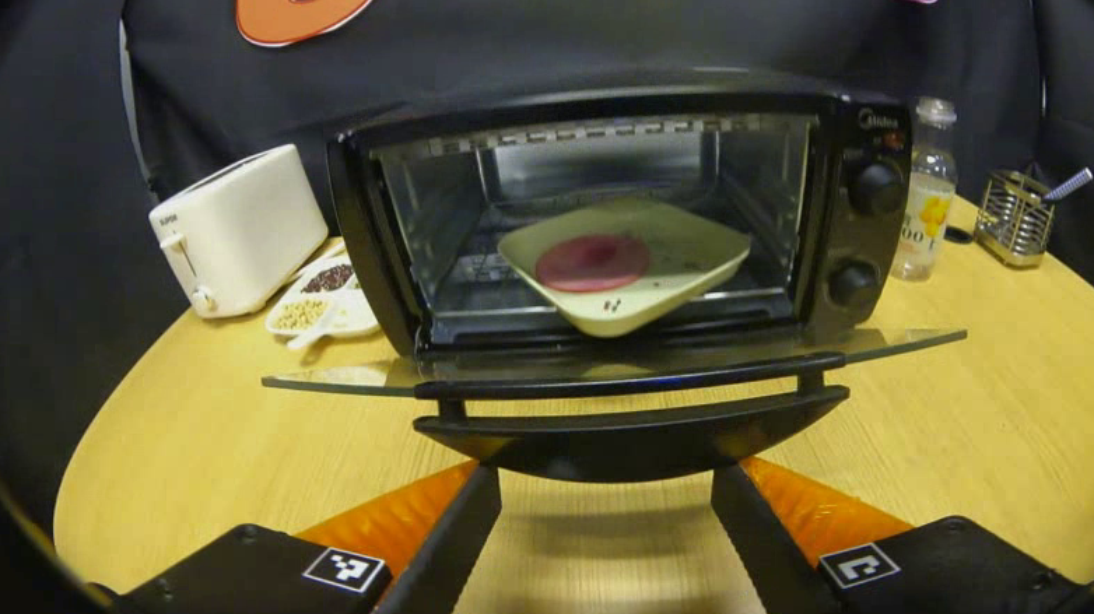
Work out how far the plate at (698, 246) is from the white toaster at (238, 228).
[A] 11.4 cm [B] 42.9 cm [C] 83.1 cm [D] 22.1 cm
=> [B] 42.9 cm
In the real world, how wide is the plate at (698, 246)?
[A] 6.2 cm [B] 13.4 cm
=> [B] 13.4 cm
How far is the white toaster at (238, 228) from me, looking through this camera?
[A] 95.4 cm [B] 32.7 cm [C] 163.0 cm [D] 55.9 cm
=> [B] 32.7 cm
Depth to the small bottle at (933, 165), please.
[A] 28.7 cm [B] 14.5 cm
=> [A] 28.7 cm
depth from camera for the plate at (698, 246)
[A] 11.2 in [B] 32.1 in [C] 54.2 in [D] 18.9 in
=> [A] 11.2 in
